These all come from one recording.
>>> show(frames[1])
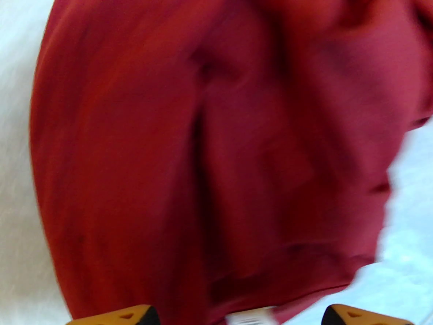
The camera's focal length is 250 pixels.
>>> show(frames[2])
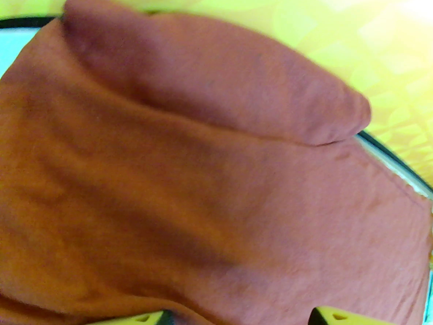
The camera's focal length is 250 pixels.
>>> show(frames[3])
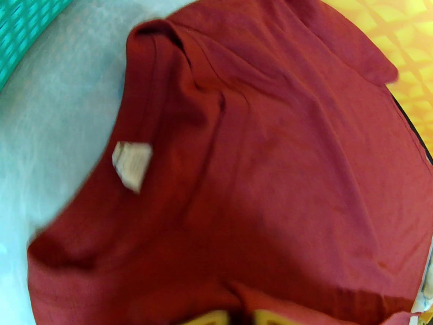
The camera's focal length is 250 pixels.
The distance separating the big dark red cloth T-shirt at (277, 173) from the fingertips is 120 millimetres.
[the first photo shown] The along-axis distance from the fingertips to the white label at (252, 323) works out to 17 millimetres.
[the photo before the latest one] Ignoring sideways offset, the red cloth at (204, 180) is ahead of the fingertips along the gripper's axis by 43 millimetres.
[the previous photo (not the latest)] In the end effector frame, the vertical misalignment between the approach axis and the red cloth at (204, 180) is 36 millimetres up.
